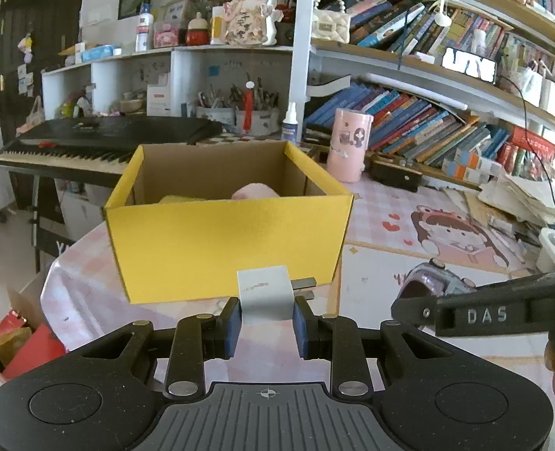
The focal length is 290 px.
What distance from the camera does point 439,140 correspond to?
71.2cm

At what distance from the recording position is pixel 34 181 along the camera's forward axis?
90.3 cm

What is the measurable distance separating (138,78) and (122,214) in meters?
1.131

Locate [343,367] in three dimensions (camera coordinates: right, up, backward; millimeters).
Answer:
(17, -37, -67)

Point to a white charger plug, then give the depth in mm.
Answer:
(266, 293), 129 mm

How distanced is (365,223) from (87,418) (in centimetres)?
48.3

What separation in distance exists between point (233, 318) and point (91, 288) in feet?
0.938

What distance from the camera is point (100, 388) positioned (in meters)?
0.052

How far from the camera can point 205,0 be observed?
71.3 centimetres

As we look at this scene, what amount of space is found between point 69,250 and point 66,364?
14.19 inches

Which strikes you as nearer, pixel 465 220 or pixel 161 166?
pixel 161 166

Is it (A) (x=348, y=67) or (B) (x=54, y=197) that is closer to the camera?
(A) (x=348, y=67)

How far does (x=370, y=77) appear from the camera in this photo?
64.9 cm

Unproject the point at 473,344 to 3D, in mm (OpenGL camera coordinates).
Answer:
(227, -135, -259)

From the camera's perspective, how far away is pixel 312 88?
0.698 m

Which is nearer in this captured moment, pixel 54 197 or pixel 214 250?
pixel 214 250

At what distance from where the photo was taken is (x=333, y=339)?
84mm

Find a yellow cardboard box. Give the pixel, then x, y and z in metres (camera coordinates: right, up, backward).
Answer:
(225, 244), at (-0.048, -0.018, -0.266)

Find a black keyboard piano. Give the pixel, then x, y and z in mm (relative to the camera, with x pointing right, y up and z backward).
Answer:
(105, 140), at (-496, 250, -709)

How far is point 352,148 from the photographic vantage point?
599 millimetres
